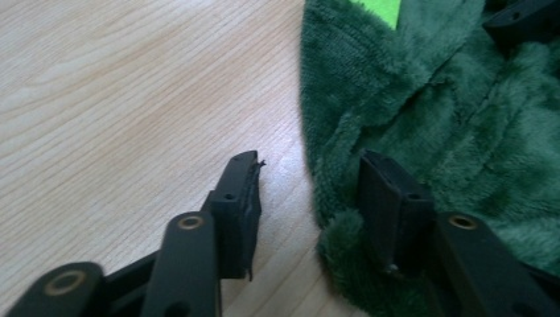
[INFO] estimated depth of the surface at (382, 77): 11.1 cm
[INFO] distance to the surface at (497, 74) minus distance to the surface at (366, 274): 4.0 cm
[INFO] camera depth of the surface at (149, 304): 4.8 cm
[INFO] dist the surface at (230, 86) to the surface at (149, 304): 9.6 cm
[INFO] greater camera distance (the surface at (230, 86), the surface at (379, 229)): the surface at (230, 86)
[INFO] line length the surface at (379, 229) to the surface at (42, 238): 11.7 cm
[INFO] d(the surface at (382, 77), the surface at (366, 274)): 7.3 cm
